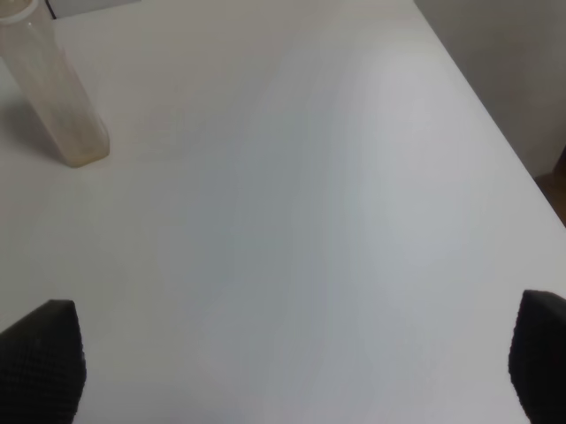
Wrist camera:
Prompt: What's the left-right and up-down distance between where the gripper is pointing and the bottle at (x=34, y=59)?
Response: Move the gripper 0.189 m to the left and 0.028 m up.

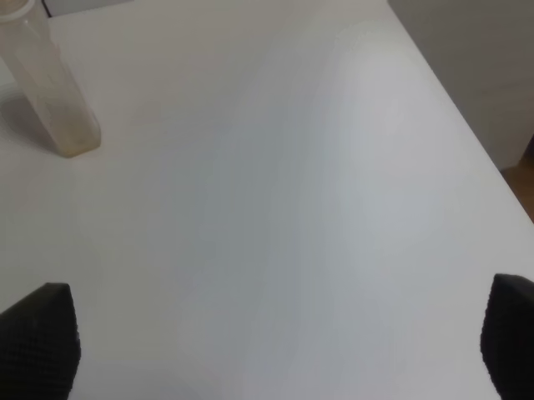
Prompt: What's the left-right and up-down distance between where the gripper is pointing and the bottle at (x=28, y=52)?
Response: Move the gripper 0.190 m to the left and 0.031 m up.

